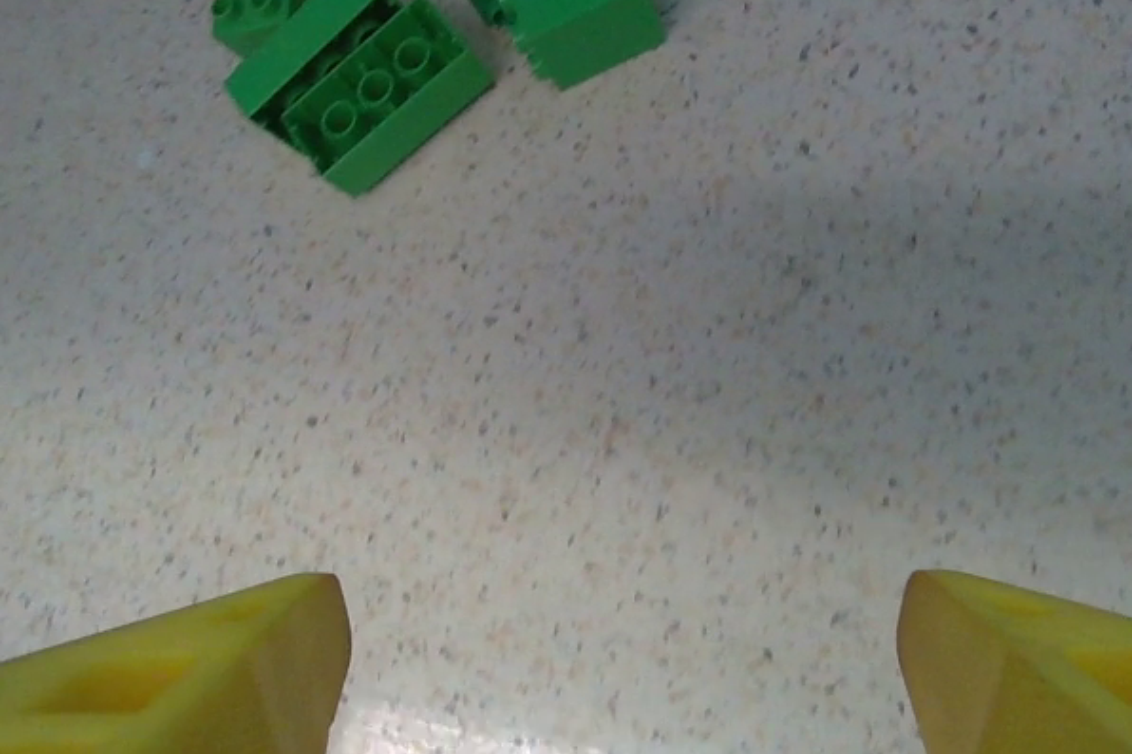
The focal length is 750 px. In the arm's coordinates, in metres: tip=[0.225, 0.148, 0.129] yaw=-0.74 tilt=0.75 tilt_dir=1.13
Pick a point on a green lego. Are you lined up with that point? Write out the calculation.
Green lego: at (247, 14)
Going straight down, the gripper lands at: (736, 566)
Error right in the image ≈ -0.155 m
Error up in the image ≈ 0.183 m
Image right, in the arm's axes = (cos(yaw), sin(yaw)) = (cos(-0.74), sin(-0.74)) = (0.738, -0.674)
Image up, in the arm's axes = (-sin(yaw), cos(yaw)) = (0.674, 0.738)
Move = error right * image right + error up * image up = -0.155 * (0.738, -0.674) + 0.183 * (0.674, 0.738) = (0.009, 0.240) m
Target = tip + move = (0.225, 0.148) + (0.009, 0.240) = (0.234, 0.388) m
Distance to move = sqrt(0.009^2 + 0.240^2) = 0.240 m
Lined up (within 0.02 m)? 0.240 >= 0.02, so no
